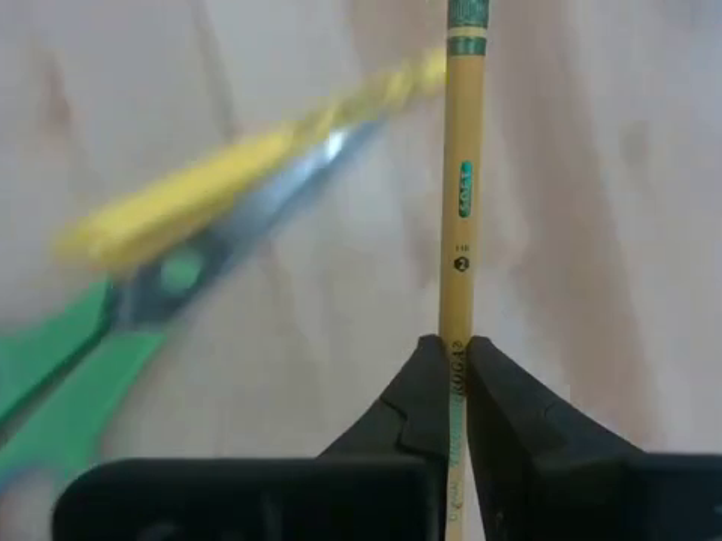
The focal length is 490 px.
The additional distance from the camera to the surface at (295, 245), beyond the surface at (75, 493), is five inches.
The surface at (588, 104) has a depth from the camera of seven inches.
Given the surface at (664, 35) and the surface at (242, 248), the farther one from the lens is the surface at (664, 35).
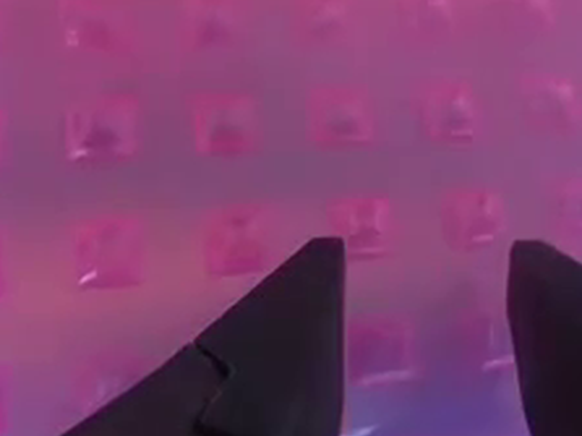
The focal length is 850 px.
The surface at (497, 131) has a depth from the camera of five inches.
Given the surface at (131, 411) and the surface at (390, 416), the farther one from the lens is the surface at (390, 416).
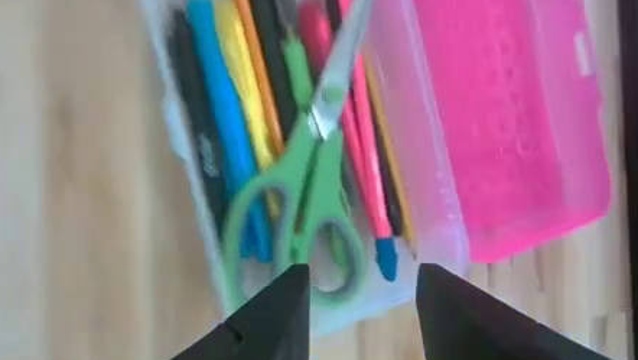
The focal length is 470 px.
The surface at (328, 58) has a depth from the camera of ten inches.
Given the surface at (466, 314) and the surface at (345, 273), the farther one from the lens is the surface at (345, 273).
